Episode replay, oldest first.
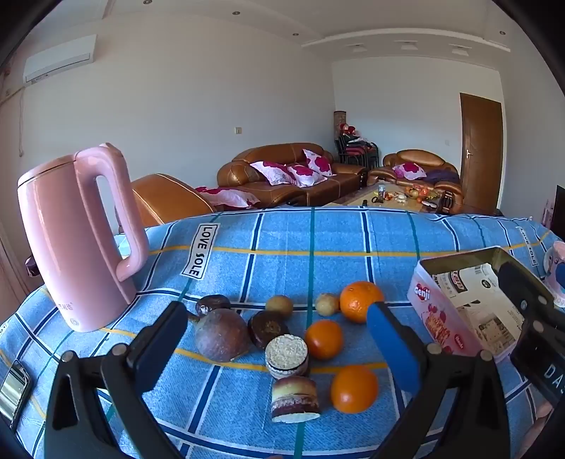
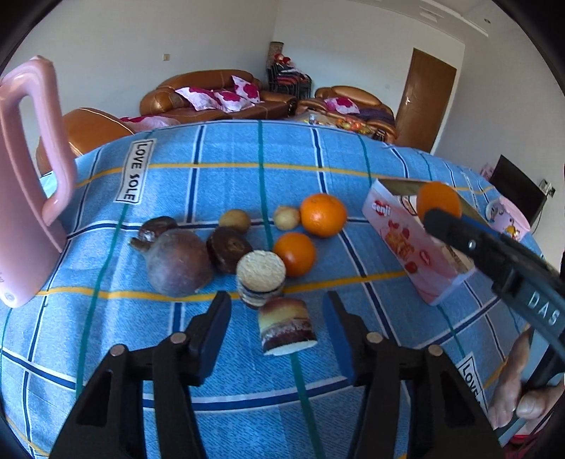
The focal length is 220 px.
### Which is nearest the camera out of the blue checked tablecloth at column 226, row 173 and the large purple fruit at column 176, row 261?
the large purple fruit

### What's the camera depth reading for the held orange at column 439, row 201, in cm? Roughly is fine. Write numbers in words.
eleven centimetres

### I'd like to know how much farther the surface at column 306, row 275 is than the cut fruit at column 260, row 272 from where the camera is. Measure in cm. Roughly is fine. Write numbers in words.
four centimetres

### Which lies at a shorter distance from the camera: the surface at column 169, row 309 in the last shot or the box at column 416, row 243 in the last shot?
the surface at column 169, row 309 in the last shot

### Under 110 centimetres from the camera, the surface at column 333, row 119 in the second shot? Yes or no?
no

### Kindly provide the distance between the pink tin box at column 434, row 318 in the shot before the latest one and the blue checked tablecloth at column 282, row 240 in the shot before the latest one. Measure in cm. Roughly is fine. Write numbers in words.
twenty-two centimetres

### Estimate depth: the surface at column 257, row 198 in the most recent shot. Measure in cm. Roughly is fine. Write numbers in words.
twenty-three centimetres

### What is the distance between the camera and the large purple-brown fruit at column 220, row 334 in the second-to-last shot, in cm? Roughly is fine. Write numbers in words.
fifteen centimetres

